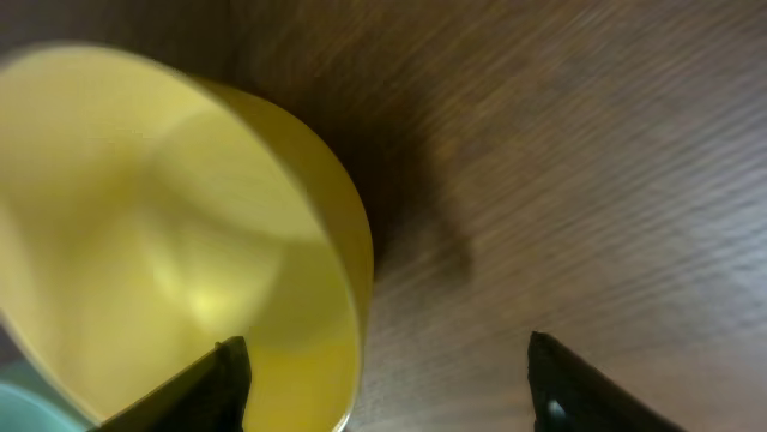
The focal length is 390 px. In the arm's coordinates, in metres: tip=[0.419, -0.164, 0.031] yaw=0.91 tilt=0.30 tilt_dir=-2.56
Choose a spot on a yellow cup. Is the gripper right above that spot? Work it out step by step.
Yellow cup: pixel (185, 232)
Going straight down, the gripper lands at: (412, 282)
Gap right in the picture: about -0.086 m
Gap up in the picture: about 0.010 m
Picture right, in the arm's axes = (cos(yaw), sin(yaw)) = (cos(0.91), sin(0.91)) = (0.614, 0.790)
Picture up, in the arm's axes = (-sin(yaw), cos(yaw)) = (-0.790, 0.614)
Move = gap right * picture right + gap up * picture up = -0.086 * (0.614, 0.790) + 0.010 * (-0.790, 0.614) = (-0.061, -0.062) m
Target = tip + move = (0.419, -0.164) + (-0.061, -0.062) = (0.358, -0.226) m
Distance to move = sqrt((-0.061)^2 + (-0.062)^2) = 0.087 m
Lined up (within 0.02 m)? 0.087 >= 0.02, so no
